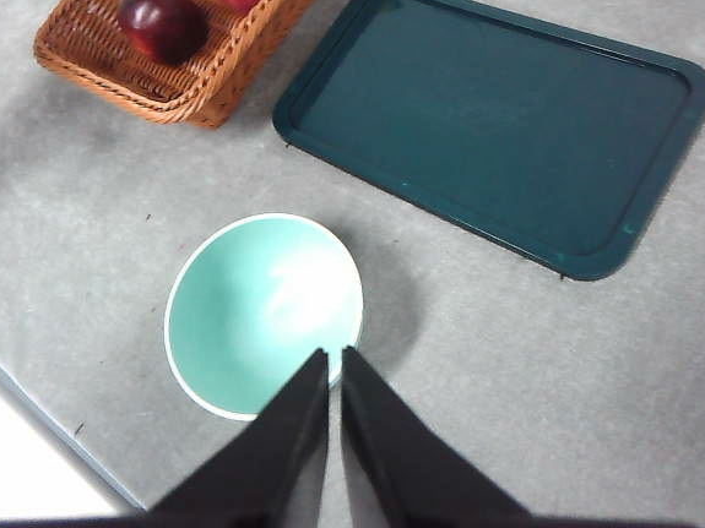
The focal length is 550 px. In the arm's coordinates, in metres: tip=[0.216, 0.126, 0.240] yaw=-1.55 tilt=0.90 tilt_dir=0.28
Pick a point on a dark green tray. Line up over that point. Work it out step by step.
Dark green tray: pixel (506, 123)
Going straight down, the gripper lands at: (452, 460)
Offset right in the picture ≈ 0.058 m
Offset up in the picture ≈ 0.211 m
Picture right, in the arm's axes = (cos(yaw), sin(yaw)) = (cos(-1.55), sin(-1.55)) = (0.021, -1.000)
Picture up, in the arm's axes = (-sin(yaw), cos(yaw)) = (1.000, 0.021)
Move = offset right × picture right + offset up × picture up = 0.058 × (0.021, -1.000) + 0.211 × (1.000, 0.021) = (0.212, -0.054) m
New position = tip + move = (0.216, 0.126) + (0.212, -0.054) = (0.428, 0.072) m
Distance to move = √(0.212² + (-0.054)²) = 0.219 m
Already lined up (within 0.02 m)? 0.219 ≥ 0.02, so no
